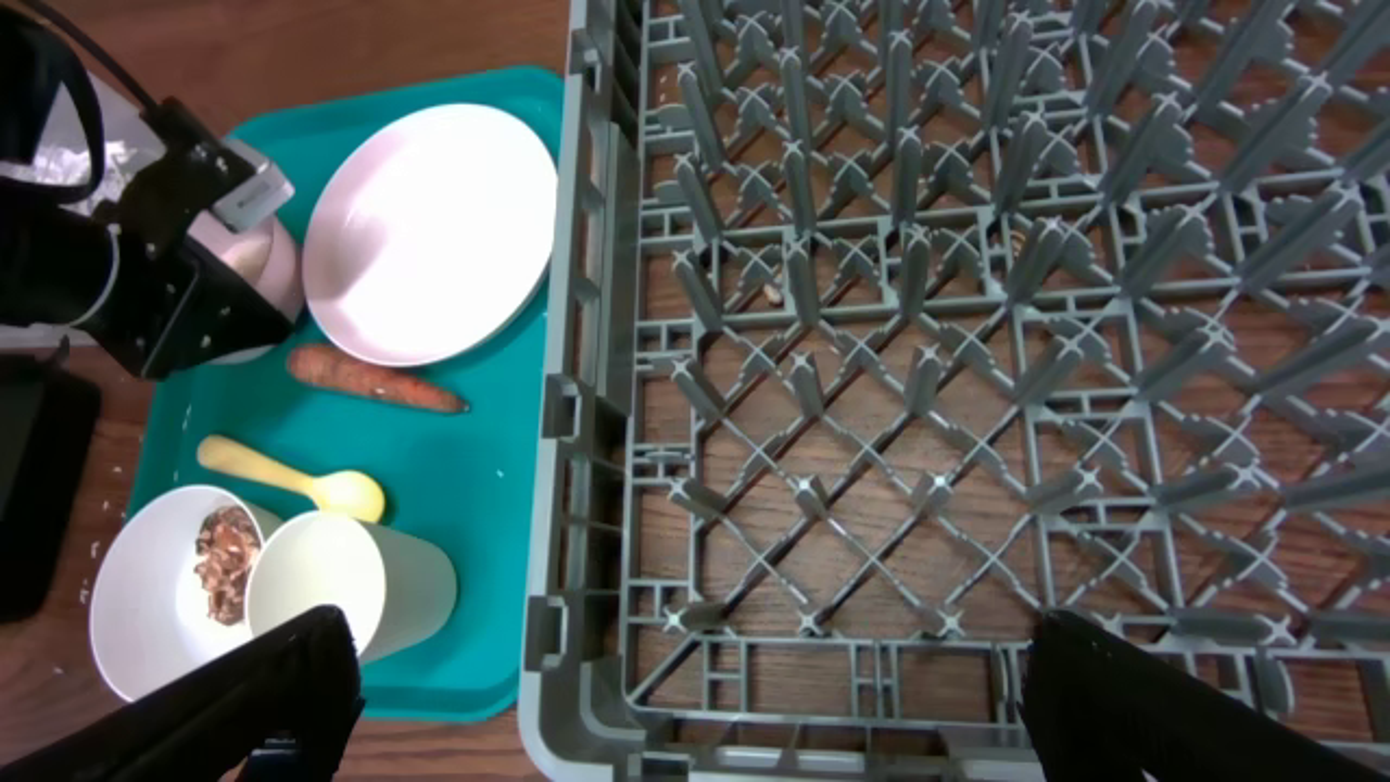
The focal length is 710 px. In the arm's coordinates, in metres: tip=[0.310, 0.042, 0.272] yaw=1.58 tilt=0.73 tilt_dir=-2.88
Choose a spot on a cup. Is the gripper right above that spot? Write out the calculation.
Cup: at (344, 563)
Spot straight below the gripper: (808, 602)
Error right in the image ≈ -0.215 m
Error up in the image ≈ 0.015 m
Image right, in the arm's axes = (cos(yaw), sin(yaw)) = (cos(1.58), sin(1.58)) = (-0.009, 1.000)
Image up, in the arm's axes = (-sin(yaw), cos(yaw)) = (-1.000, -0.009)
Move = error right * image right + error up * image up = -0.215 * (-0.009, 1.000) + 0.015 * (-1.000, -0.009) = (-0.013, -0.215) m
New position = tip + move = (0.310, 0.042) + (-0.013, -0.215) = (0.297, -0.173) m
Distance to move = sqrt((-0.013)^2 + (-0.215)^2) = 0.215 m
Lined up (within 0.02 m)? 0.215 >= 0.02, so no
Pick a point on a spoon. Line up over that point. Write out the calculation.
Spoon: at (344, 492)
Spot straight below the gripper: (808, 602)
Error right in the image ≈ -0.274 m
Error up in the image ≈ 0.059 m
Image right, in the arm's axes = (cos(yaw), sin(yaw)) = (cos(1.58), sin(1.58)) = (-0.009, 1.000)
Image up, in the arm's axes = (-sin(yaw), cos(yaw)) = (-1.000, -0.009)
Move = error right * image right + error up * image up = -0.274 * (-0.009, 1.000) + 0.059 * (-1.000, -0.009) = (-0.057, -0.275) m
New position = tip + move = (0.310, 0.042) + (-0.057, -0.275) = (0.253, -0.233) m
Distance to move = sqrt((-0.057)^2 + (-0.275)^2) = 0.281 m
Lined up to begin with (within 0.02 m)? 0.281 >= 0.02, so no
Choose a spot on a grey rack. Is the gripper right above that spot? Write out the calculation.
Grey rack: at (967, 366)
Spot straight below the gripper: (808, 602)
Error right in the image ≈ 0.084 m
Error up in the image ≈ 0.117 m
Image right, in the arm's axes = (cos(yaw), sin(yaw)) = (cos(1.58), sin(1.58)) = (-0.009, 1.000)
Image up, in the arm's axes = (-sin(yaw), cos(yaw)) = (-1.000, -0.009)
Move = error right * image right + error up * image up = 0.084 * (-0.009, 1.000) + 0.117 * (-1.000, -0.009) = (-0.118, 0.083) m
New position = tip + move = (0.310, 0.042) + (-0.118, 0.083) = (0.192, 0.125) m
Distance to move = sqrt((-0.118)^2 + 0.083^2) = 0.144 m
Lined up (within 0.02 m)? 0.144 >= 0.02, so no
